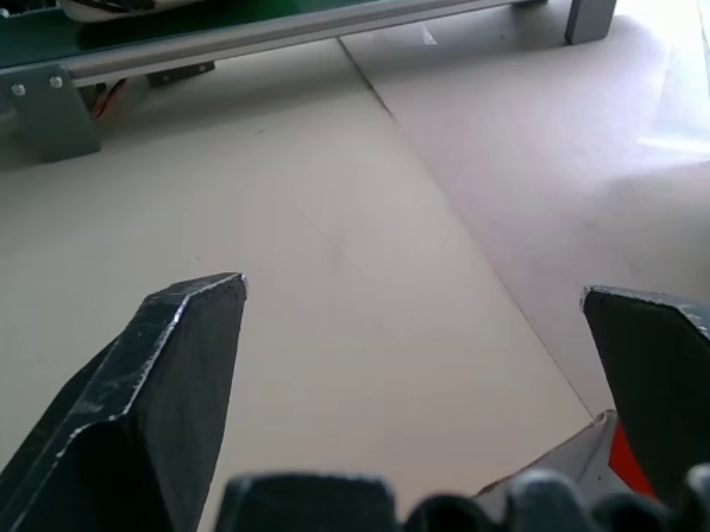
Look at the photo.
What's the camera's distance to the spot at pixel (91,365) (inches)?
3 in

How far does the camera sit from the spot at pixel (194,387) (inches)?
3 in

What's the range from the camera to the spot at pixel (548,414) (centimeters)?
23 cm

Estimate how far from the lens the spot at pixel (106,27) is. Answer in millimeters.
385 mm

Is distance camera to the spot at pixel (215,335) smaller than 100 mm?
yes

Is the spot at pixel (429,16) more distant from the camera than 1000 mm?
no

